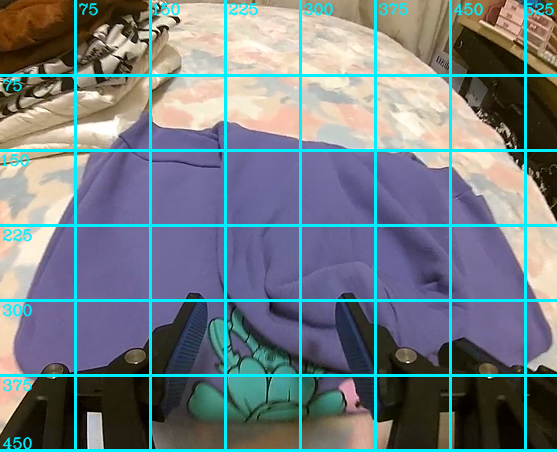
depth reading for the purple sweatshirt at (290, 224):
26.6cm
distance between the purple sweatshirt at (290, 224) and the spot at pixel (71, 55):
31.8cm
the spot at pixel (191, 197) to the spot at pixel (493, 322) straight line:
35.4cm
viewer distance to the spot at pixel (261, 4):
111.0cm
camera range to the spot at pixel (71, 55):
23.7cm
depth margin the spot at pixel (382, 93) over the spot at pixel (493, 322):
35.3cm
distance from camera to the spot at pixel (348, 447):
17.4cm
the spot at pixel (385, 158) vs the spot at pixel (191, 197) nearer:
The spot at pixel (191, 197)
